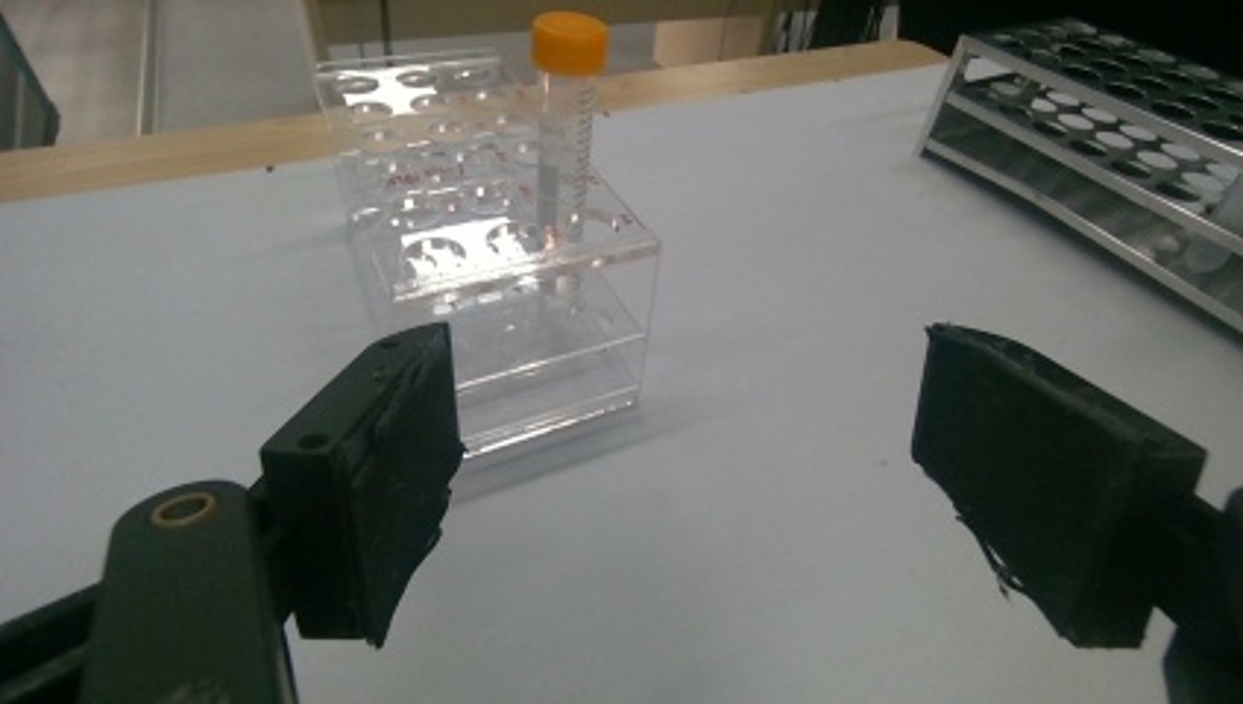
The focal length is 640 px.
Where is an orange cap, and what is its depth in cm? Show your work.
Location: (567, 33)
Endpoints: (535, 44), (605, 44)
Size in the image = 605 - 535 = 70 px
True size ≈ 1.9 cm
Depth = focal length × true size / size in the image = 640 × 1.9 / 70 = 17.4 cm
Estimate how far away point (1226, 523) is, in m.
0.061
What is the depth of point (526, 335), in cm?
20.3
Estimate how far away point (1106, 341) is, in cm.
28.7
